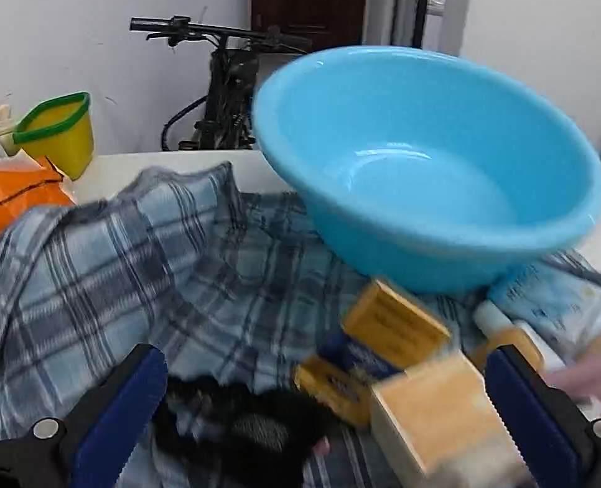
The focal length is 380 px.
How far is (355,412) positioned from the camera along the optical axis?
21.7 cm

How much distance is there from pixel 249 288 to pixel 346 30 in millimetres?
4097

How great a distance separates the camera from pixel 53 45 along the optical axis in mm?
712

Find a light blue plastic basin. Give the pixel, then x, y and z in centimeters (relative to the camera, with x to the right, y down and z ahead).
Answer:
(427,165), at (14.0, -8.7, 40.0)

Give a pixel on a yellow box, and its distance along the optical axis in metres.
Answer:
(396, 321), 0.205 metres

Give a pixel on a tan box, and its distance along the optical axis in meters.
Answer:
[440, 420], 0.167 meters

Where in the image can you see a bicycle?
[222, 91]

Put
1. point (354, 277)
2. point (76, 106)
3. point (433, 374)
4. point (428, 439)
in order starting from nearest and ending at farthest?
point (428, 439) → point (433, 374) → point (354, 277) → point (76, 106)

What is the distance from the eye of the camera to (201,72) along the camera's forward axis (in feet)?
6.974

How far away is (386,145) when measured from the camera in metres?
0.393

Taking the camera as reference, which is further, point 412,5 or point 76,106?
point 412,5

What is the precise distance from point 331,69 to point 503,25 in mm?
1383

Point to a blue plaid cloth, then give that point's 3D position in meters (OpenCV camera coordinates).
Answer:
(91, 265), at (-0.112, 0.012, 0.184)

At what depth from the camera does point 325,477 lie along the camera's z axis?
197 mm

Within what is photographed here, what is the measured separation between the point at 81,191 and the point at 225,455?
393 millimetres

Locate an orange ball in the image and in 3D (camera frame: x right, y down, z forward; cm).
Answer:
(4,196), at (-28.5, -4.3, 28.3)

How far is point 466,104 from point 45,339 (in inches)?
16.55

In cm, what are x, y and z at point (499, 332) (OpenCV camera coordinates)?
(13.2, 6.0, 22.5)

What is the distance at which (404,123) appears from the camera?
1.261ft

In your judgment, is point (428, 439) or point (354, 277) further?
point (354, 277)

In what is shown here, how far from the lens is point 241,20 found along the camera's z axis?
3.088 m

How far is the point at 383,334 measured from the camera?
0.682 feet

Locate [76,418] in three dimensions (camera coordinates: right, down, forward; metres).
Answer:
(-0.051, 0.039, 0.069)
